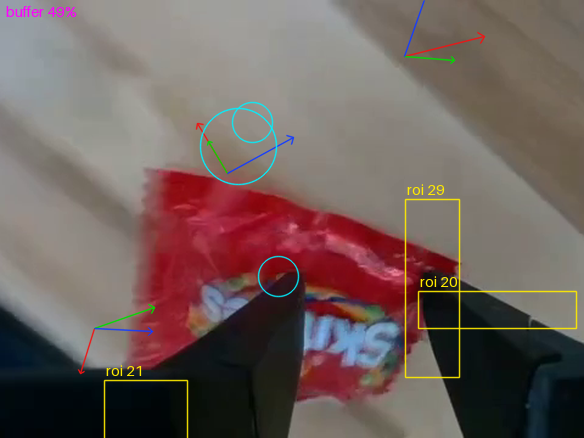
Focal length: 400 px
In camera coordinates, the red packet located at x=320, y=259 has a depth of 11.2 centimeters.
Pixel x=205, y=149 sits 11.9 centimeters from the camera.
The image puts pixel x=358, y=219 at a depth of 10.9 centimeters.
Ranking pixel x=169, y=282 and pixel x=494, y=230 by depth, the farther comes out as pixel x=169, y=282.
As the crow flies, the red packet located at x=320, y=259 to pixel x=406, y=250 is 2.4 centimeters.
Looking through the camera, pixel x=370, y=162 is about 10.1 centimeters away.
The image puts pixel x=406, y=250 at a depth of 10.6 centimeters.
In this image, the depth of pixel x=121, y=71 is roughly 11.9 centimeters.
